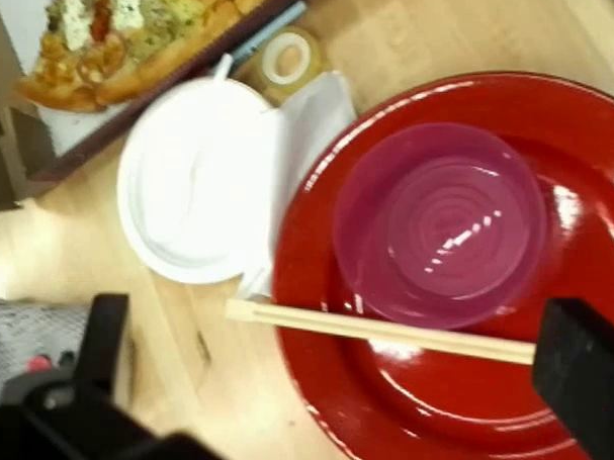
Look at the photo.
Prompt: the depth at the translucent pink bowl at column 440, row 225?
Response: about 18.9 inches

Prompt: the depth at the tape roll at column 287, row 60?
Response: about 20.9 inches

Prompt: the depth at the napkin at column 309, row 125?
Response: about 20.2 inches

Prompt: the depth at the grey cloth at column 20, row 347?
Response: about 23.3 inches

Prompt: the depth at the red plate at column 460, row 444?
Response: about 18.0 inches

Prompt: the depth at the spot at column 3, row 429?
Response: about 4.2 inches

